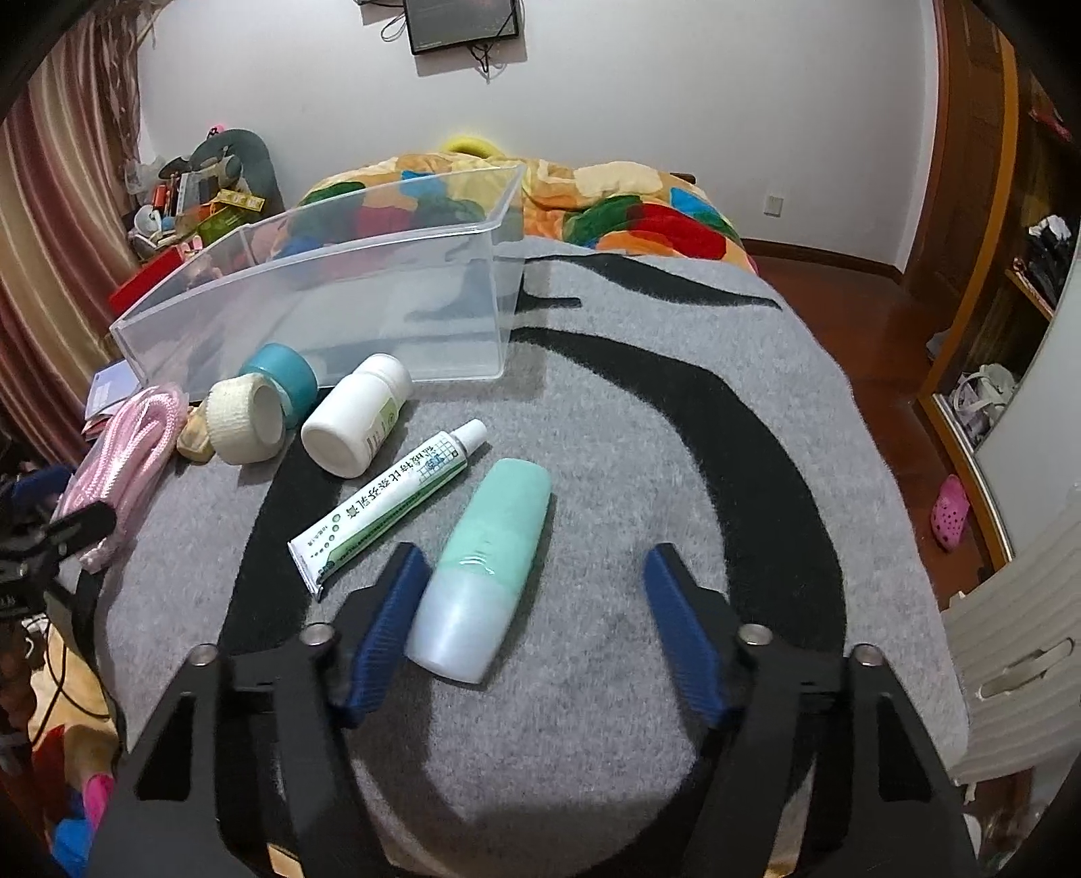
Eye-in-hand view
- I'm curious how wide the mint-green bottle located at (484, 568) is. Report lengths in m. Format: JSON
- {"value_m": 0.024}
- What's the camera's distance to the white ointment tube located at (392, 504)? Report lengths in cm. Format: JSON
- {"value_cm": 13.0}
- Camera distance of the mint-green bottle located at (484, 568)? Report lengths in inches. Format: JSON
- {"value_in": 4.0}
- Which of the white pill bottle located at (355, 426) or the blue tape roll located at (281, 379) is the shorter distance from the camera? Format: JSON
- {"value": "white pill bottle"}
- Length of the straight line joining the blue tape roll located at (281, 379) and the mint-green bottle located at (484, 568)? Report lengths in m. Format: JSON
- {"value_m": 0.131}
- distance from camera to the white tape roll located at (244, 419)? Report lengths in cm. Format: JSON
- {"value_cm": 13.9}
